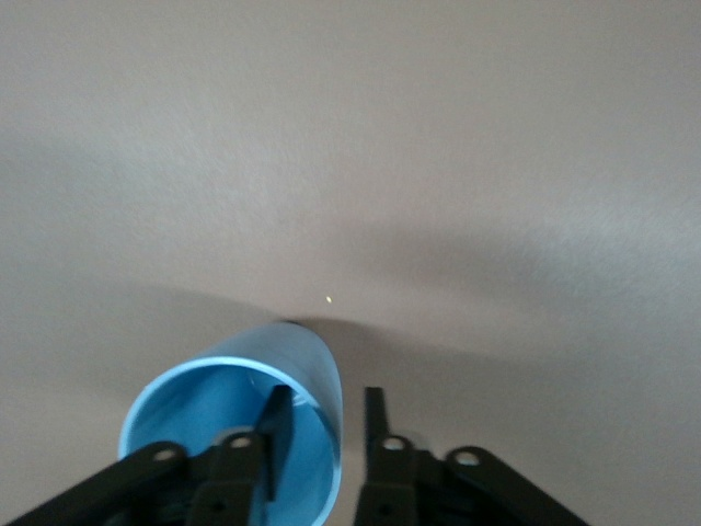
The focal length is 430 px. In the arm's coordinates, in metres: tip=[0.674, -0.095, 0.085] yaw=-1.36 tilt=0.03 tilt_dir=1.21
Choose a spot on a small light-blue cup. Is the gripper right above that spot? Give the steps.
Small light-blue cup: at (210, 395)
Going straight down, the gripper lands at: (333, 398)
Gap right in the picture ≈ -0.058 m
Gap up in the picture ≈ 0.000 m
Picture right, in the arm's axes = (cos(yaw), sin(yaw)) = (cos(-1.36), sin(-1.36)) = (0.209, -0.978)
Picture up, in the arm's axes = (-sin(yaw), cos(yaw)) = (0.978, 0.209)
Move = gap right × picture right + gap up × picture up = -0.058 × (0.209, -0.978) + 0.000 × (0.978, 0.209) = (-0.012, 0.057) m
Goal = tip + move = (0.674, -0.095) + (-0.012, 0.057) = (0.662, -0.038) m
Distance to move = √((-0.012)² + 0.057²) = 0.058 m
Lined up (within 0.02 m)? 0.058 ≥ 0.02, so no
